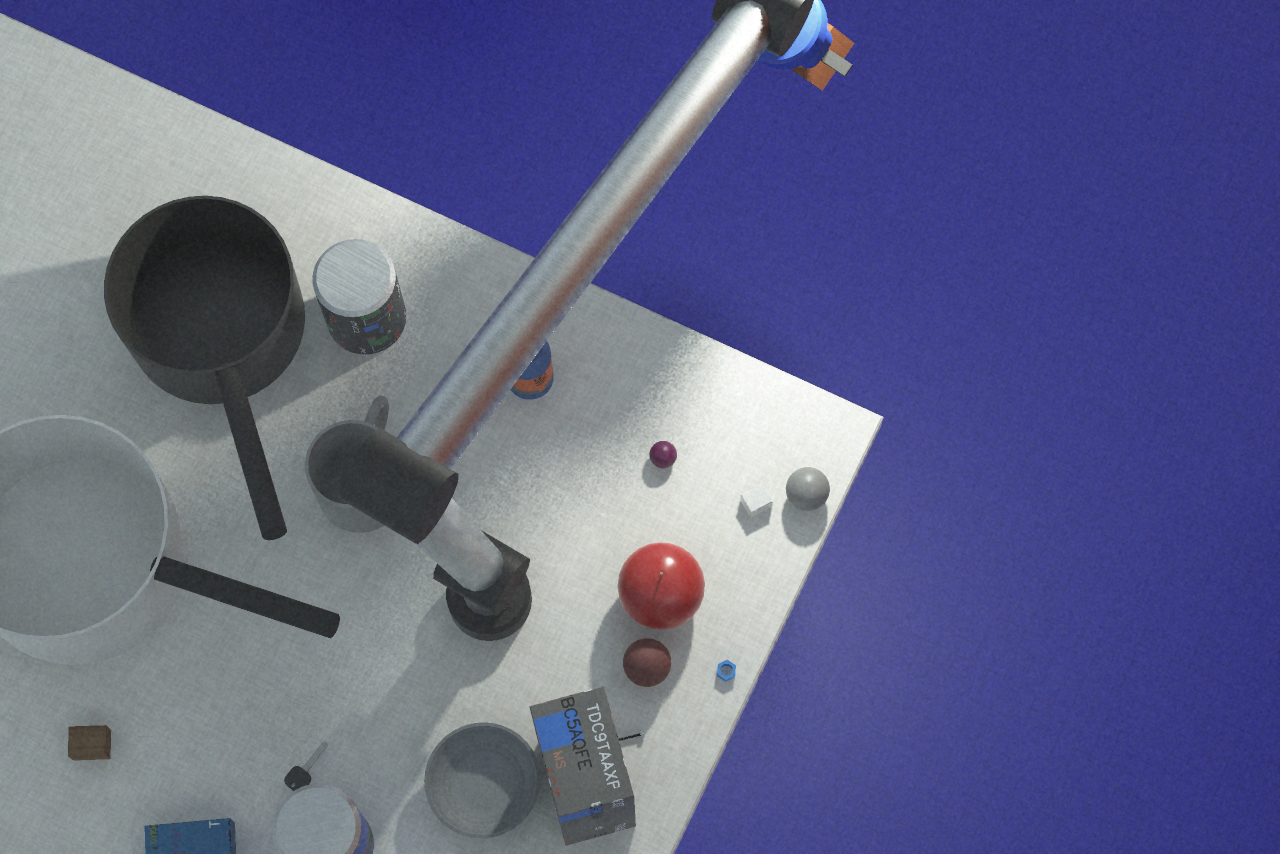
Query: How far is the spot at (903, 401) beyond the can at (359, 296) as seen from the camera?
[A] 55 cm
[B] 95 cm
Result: [B]
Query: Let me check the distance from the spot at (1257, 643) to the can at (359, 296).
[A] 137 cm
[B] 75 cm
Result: [A]
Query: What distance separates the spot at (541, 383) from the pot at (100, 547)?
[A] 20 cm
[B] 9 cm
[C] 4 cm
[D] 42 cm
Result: [D]
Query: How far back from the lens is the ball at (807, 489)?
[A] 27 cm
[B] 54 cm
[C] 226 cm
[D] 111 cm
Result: [C]
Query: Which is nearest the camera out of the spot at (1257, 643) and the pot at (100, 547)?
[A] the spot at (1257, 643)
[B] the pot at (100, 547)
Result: [B]
